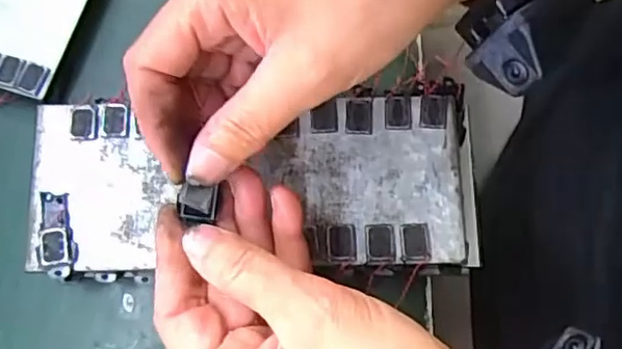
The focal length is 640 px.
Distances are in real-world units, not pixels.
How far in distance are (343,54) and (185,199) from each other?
0.267ft

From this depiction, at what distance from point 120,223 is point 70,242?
24 mm

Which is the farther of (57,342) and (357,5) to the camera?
(57,342)

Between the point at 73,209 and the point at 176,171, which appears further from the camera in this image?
the point at 73,209

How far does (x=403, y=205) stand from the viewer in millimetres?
298

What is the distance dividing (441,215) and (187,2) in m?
0.15

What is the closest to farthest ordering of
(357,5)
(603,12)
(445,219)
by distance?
(357,5) → (445,219) → (603,12)

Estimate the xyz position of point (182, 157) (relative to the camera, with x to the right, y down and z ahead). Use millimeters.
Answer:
(-48, -6, 241)

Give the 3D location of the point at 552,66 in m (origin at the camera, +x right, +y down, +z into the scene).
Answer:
(0.157, -0.070, 0.415)

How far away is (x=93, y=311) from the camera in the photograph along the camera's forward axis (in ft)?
1.03

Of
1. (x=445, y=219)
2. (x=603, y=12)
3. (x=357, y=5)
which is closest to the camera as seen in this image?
(x=357, y=5)

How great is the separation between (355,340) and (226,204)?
0.08 m

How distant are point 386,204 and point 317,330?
0.10 meters

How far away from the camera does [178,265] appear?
239mm

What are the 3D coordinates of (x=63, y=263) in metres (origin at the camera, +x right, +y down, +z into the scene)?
(-0.112, 0.040, 0.290)

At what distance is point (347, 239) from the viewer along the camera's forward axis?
0.29 m

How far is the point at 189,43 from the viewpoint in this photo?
0.23m

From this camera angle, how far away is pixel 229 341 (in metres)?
0.23

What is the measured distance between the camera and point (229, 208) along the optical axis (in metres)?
0.26

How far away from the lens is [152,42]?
0.23 m

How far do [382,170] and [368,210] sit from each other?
20 millimetres

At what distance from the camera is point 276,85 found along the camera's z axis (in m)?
0.23

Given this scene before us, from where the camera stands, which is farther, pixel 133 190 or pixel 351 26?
pixel 133 190
